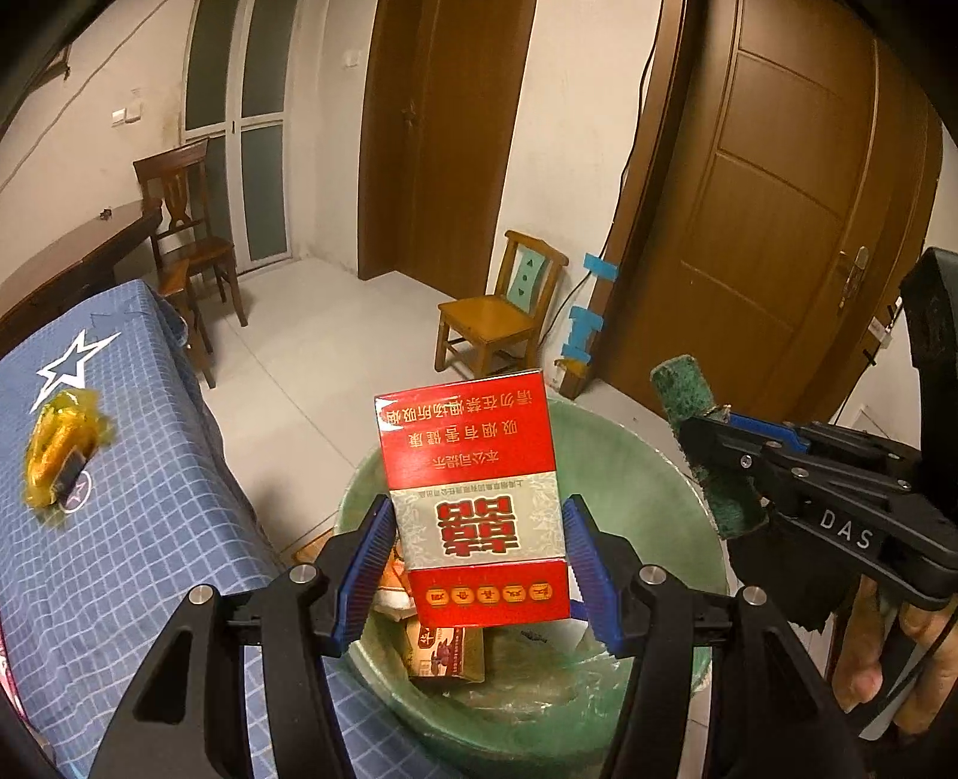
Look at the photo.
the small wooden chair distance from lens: 122 centimeters.
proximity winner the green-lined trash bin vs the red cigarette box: The red cigarette box.
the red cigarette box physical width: 5 centimeters.
